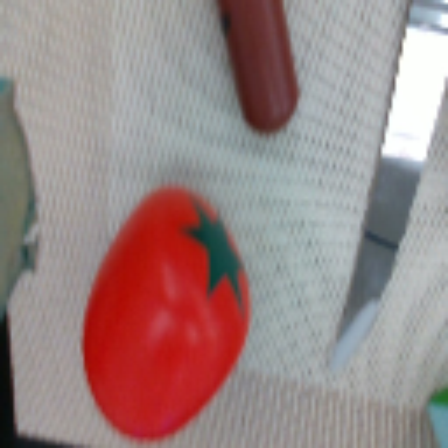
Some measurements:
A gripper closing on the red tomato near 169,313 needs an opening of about five centimetres.
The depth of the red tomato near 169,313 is thirteen centimetres.
